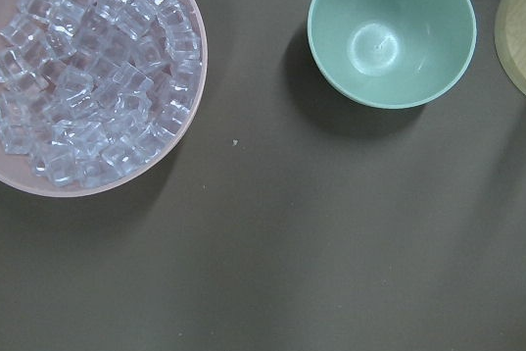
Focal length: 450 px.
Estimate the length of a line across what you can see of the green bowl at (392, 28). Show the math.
Real size ≈ 13.4 cm
Edge pixels: (307, 29), (476, 29)
Size in the image = 476 - 307 = 169 px
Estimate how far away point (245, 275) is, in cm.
39.3
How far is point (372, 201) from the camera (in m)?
0.398
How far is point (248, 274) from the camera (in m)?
0.393
